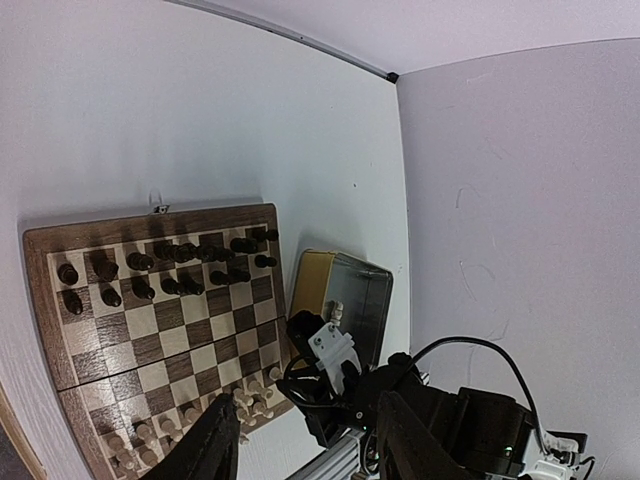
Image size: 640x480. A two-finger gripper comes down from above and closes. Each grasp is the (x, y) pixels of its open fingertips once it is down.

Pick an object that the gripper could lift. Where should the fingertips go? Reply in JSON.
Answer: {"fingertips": [[71, 288], [75, 322]]}

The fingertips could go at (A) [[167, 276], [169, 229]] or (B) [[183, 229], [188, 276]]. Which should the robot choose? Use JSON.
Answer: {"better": "B", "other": "slips"}

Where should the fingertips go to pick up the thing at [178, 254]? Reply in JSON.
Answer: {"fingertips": [[189, 234], [189, 272]]}

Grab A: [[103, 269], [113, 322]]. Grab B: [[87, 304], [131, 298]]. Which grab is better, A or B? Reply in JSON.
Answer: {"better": "B", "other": "blocked"}

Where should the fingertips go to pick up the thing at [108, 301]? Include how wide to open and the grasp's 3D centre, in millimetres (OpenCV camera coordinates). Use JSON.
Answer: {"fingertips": [[91, 304], [126, 288]], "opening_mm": 37, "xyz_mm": [-180, 55, 265]}

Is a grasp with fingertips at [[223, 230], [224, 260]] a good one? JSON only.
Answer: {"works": false, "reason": "misses"}

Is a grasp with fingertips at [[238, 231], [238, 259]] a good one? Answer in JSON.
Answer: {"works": true}

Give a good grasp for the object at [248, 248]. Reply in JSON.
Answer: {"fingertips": [[236, 256], [241, 233]]}

